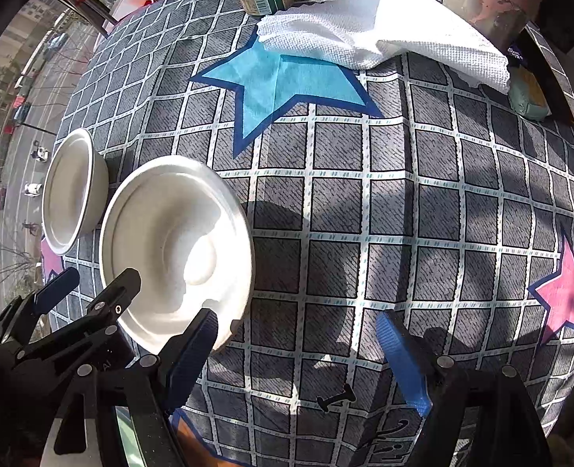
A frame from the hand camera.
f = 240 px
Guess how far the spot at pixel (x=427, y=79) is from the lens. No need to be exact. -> ~164mm
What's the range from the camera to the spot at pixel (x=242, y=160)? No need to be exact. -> ~192mm
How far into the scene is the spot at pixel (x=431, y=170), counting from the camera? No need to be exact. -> ~165mm
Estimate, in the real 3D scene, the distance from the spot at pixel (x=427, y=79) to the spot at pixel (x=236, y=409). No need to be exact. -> ~358mm
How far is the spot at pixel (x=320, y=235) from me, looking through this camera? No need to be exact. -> ~176mm
